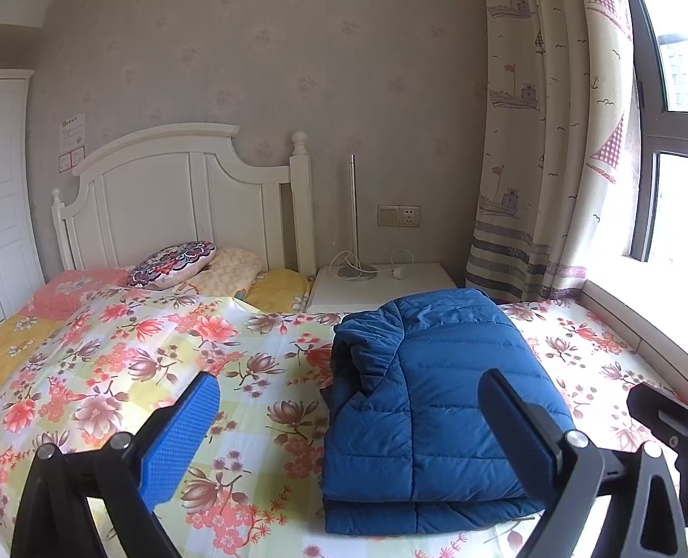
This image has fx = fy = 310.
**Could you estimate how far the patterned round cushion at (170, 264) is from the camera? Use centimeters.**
96.8 centimeters

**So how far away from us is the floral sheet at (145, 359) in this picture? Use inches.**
16.1 inches

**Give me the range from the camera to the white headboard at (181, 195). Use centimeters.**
119.1 centimeters

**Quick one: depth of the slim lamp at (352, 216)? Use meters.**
1.229 meters

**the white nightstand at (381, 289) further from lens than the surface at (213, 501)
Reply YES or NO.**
YES

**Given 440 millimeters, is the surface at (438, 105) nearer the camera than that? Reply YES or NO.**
NO

